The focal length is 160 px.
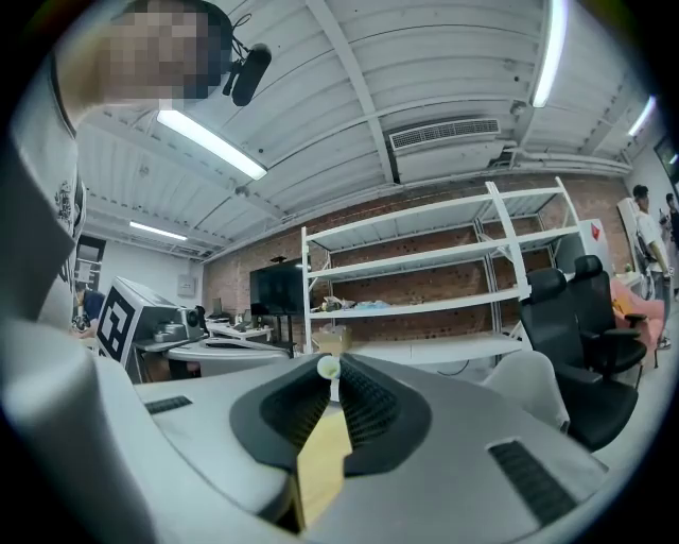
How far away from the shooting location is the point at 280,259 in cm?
197.8

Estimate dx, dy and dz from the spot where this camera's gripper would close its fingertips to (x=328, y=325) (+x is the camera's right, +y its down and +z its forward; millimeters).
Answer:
(-108, 475, 1394)

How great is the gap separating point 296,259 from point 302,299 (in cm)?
45.8

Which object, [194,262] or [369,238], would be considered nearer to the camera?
[369,238]

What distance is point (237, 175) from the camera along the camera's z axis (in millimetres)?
1576

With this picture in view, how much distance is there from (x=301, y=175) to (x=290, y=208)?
2.553 feet

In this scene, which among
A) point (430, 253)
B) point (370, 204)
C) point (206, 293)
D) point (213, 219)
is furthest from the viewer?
point (206, 293)

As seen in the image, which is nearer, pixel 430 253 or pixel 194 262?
pixel 430 253

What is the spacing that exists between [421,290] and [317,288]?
1.279 metres

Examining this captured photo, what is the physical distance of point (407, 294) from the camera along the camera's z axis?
1.677 m

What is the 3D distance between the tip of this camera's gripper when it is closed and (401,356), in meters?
1.302

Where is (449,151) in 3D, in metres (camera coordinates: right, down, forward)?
(1.087, -1.194, 1.187)

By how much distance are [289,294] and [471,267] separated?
203.8 cm

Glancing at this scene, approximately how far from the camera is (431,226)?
153.7cm

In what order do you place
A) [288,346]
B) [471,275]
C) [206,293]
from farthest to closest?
[206,293] → [288,346] → [471,275]

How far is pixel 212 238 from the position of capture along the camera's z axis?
2.847 m

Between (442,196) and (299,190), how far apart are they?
1859 mm

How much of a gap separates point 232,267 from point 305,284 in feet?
8.125

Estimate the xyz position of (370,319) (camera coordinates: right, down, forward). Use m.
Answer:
(0.347, 0.547, 1.758)

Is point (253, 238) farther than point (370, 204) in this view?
Yes

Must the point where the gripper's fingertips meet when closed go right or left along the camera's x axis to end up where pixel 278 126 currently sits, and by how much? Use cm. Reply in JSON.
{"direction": "left", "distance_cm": 55.5}

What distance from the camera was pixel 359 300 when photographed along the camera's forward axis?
1.852 meters

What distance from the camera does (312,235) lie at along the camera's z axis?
60.99 inches

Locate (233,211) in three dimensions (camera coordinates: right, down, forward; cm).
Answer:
(-175.7, -97.9, 227.5)

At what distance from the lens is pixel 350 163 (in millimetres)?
1681

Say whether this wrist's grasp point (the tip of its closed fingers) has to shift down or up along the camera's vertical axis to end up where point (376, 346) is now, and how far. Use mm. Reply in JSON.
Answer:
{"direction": "down", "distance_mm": 688}

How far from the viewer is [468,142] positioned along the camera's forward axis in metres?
1.088
